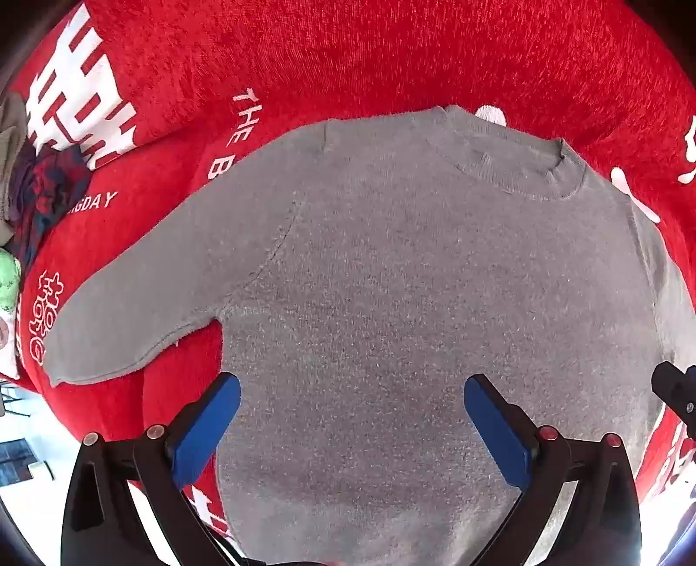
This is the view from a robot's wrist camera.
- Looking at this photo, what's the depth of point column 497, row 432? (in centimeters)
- 7.2 centimeters
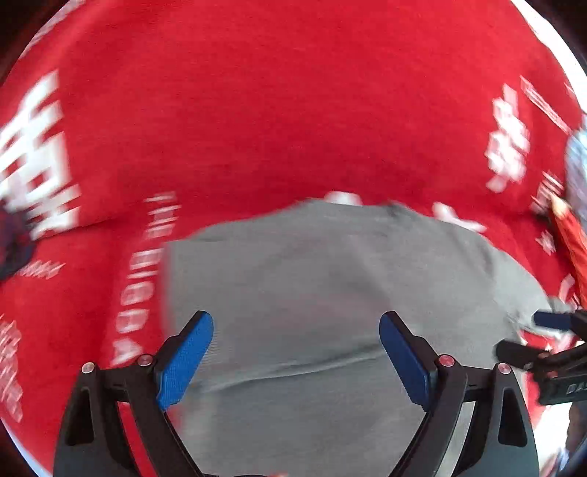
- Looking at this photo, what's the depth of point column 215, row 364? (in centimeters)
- 18.4 centimeters
